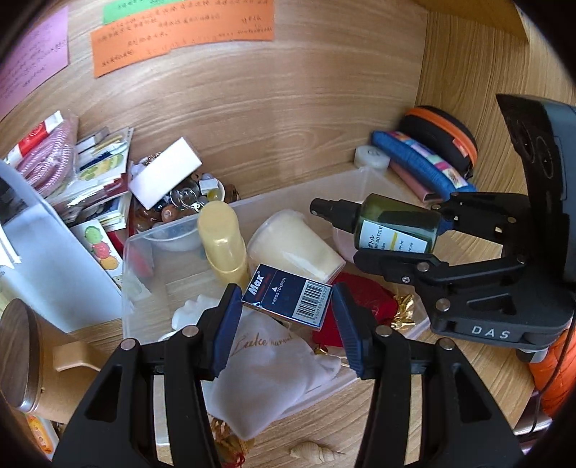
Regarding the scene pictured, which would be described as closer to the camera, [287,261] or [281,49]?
[287,261]

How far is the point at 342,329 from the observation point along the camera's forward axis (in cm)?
9.6

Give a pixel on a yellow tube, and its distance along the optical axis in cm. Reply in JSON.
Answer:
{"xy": [223, 241], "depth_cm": 11.7}

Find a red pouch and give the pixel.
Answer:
(364,299)

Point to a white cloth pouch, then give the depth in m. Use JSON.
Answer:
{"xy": [274, 364], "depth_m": 0.100}

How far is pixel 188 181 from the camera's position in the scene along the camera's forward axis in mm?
218

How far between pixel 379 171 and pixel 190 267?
32.9cm

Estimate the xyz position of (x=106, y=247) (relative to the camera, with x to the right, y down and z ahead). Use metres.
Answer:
(-0.154, 0.013, 0.141)

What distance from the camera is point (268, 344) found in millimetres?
115

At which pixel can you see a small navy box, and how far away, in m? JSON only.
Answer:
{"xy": [288, 301], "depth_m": 0.117}

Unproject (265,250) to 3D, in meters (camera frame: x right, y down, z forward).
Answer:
(-0.018, 0.013, 0.171)

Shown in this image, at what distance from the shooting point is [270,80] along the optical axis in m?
0.23

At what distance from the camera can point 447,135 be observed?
0.879 feet

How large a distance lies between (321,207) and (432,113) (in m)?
0.32

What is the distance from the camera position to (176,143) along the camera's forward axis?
6.67 inches

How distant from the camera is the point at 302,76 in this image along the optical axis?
24.1 centimetres

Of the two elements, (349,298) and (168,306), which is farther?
(168,306)

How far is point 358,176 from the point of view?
0.740ft

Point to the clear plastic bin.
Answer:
(382, 180)

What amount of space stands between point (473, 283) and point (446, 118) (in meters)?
0.34

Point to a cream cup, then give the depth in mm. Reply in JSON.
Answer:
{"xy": [292, 248], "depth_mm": 168}

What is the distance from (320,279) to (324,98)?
26.2 centimetres

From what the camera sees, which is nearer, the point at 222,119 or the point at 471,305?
the point at 471,305
